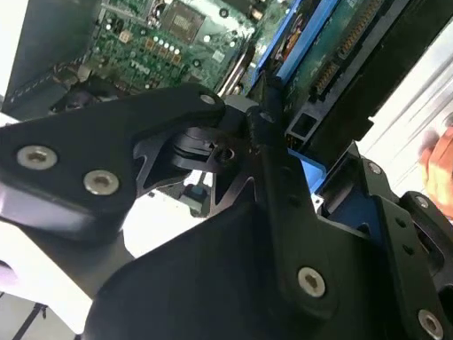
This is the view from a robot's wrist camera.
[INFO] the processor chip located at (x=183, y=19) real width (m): 0.043
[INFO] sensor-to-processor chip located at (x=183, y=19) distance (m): 0.426
